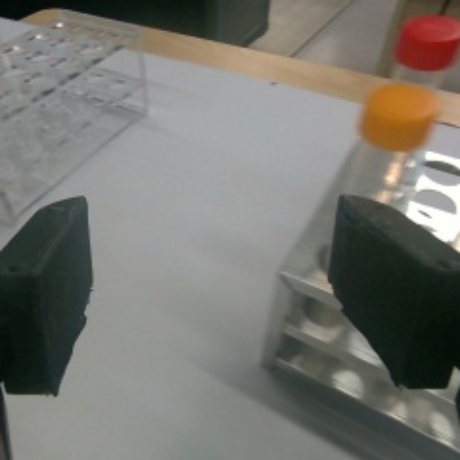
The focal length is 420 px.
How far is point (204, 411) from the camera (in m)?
0.19
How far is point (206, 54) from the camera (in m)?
0.48
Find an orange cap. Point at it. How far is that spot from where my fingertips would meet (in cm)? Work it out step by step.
Where the fingertips would meet: pixel (214, 254), depth ~ 11.2 cm
Orange cap: pixel (401, 112), depth ~ 11.9 cm
Forward = object depth - fingertip depth = 11.9 - 11.2 = 0.7 cm
Right of the fingertips ~ 5.4 cm
Down from the fingertips ~ -4.0 cm
Total distance = sqrt(forward**2 + right**2 + down**2) = sqrt(0.7**2 + 5.4**2 + (-4.0)**2) = 6.8 cm
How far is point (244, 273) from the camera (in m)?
0.24
